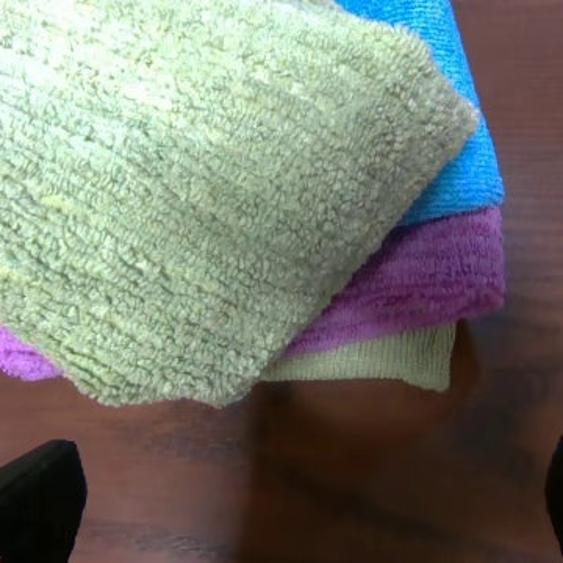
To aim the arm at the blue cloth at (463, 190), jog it 4.5 cm to the right and 3.2 cm up.
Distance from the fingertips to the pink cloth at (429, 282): 7.5 cm.
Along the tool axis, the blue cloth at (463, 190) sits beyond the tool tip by 7.0 cm.
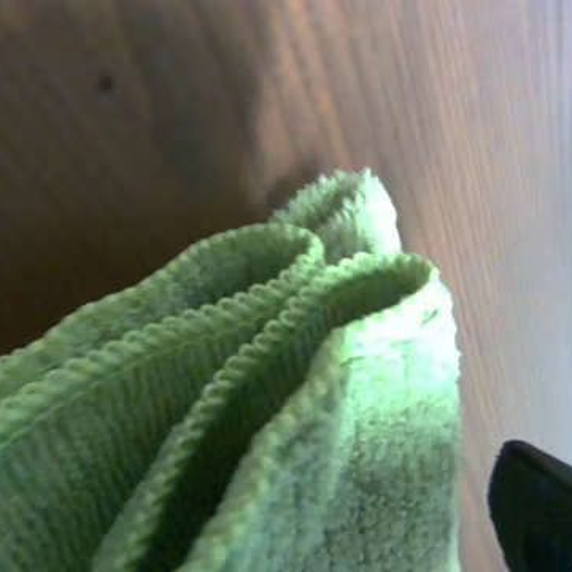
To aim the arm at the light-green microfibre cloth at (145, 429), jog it 1.5 cm to the left and 1.4 cm up.
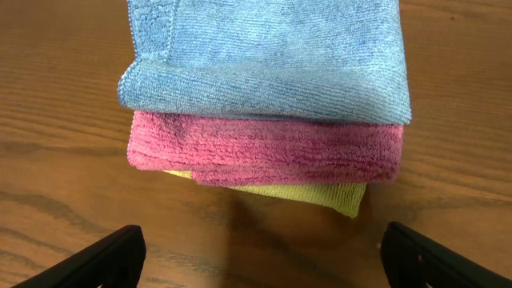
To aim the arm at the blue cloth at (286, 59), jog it 1.6 cm to the right and 5.2 cm up.
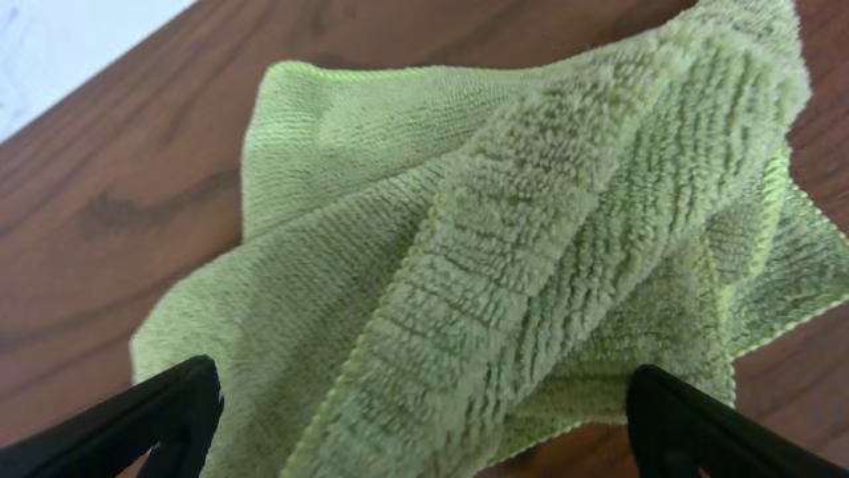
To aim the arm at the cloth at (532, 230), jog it 2.0 cm to the right and 4.0 cm up.
